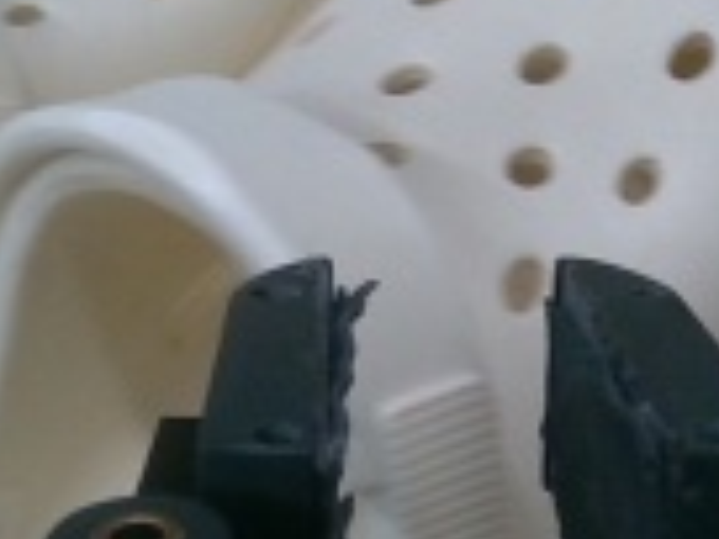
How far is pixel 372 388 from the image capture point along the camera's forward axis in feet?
0.33

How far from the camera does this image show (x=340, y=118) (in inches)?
6.84

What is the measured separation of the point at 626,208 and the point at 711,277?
0.60 inches

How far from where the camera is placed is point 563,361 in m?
0.10

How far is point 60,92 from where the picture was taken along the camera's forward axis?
209 mm

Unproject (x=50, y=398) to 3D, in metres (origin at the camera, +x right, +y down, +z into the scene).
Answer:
(-0.049, 0.021, 0.181)

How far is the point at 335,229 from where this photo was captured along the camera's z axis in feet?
0.39

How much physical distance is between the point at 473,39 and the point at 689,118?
0.04 m

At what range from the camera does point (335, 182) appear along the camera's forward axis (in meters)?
0.13

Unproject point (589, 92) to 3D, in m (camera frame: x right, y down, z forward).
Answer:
(0.034, -0.026, 0.171)

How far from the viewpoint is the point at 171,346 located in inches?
7.72

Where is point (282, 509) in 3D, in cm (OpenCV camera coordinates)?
(-0.5, 1.6, 7.6)

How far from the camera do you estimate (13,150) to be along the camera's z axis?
0.15 m

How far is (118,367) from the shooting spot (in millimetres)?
190

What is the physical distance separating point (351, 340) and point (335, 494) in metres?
0.02
